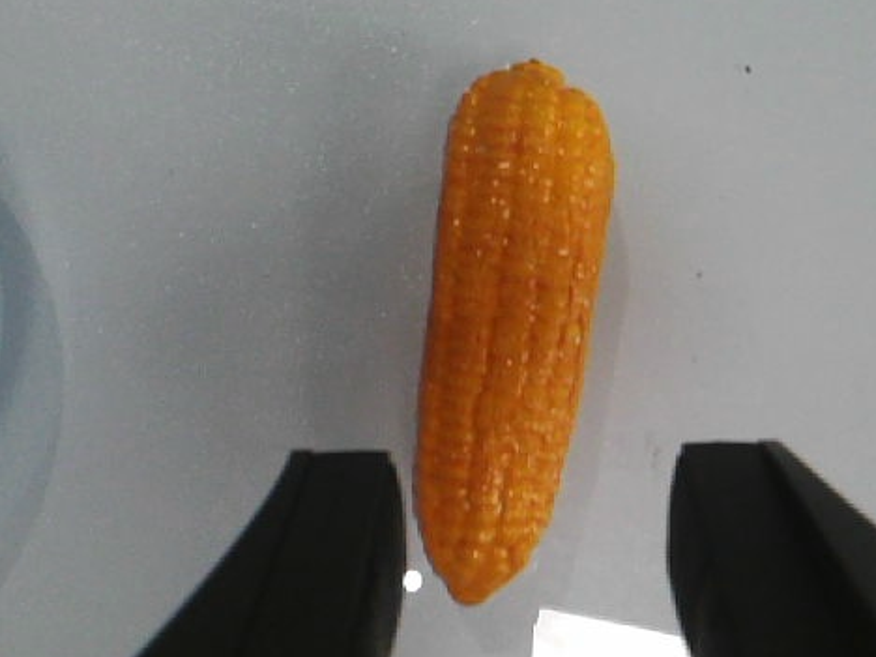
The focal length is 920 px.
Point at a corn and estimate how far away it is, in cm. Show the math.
Pixel: (530, 167)
Opposite edges: (477, 602), (542, 65)
Apparent size = sqrt((542 - 477)**2 + (602 - 65)**2) = 541 px
Actual size ~ 13.8 cm
Distance = focal length * actual size / apparent size = 920 * 13.8 / 541 = 23.5 cm
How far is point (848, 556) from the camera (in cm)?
8.6
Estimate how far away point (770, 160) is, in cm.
28.0
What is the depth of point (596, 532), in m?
0.262
